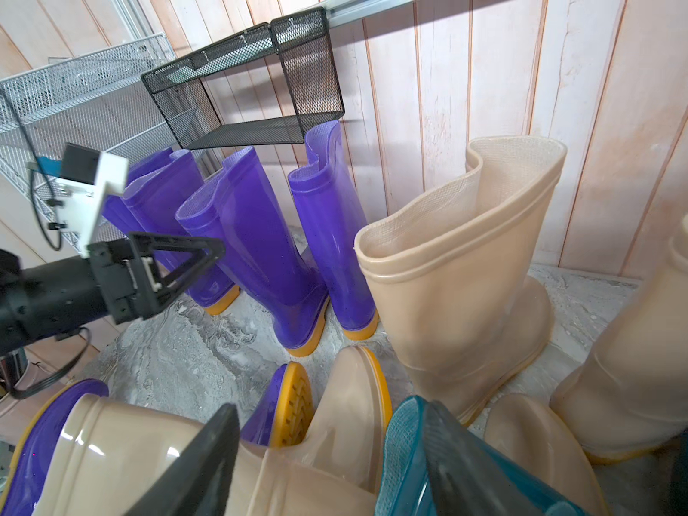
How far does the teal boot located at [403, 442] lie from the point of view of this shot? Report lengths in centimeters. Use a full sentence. The camera depth at the teal boot located at [403, 442] is 17.0 centimeters.
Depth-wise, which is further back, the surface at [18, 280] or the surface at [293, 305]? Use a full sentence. Of the surface at [18, 280] and the surface at [293, 305], the one farther from the camera is the surface at [293, 305].
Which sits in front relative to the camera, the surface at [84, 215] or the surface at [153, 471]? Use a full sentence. Comparing the surface at [84, 215] with the surface at [153, 471], the nearer to the camera is the surface at [153, 471].
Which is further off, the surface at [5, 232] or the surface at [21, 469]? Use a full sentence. Out of the surface at [5, 232] and the surface at [21, 469], the one further from the camera is the surface at [5, 232].
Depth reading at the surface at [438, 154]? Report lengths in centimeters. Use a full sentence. The distance from the camera to the surface at [438, 154] is 48.1 centimeters.
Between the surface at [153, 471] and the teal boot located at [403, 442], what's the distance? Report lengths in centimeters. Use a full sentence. The teal boot located at [403, 442] lies at a distance from the surface at [153, 471] of about 18.5 centimeters.
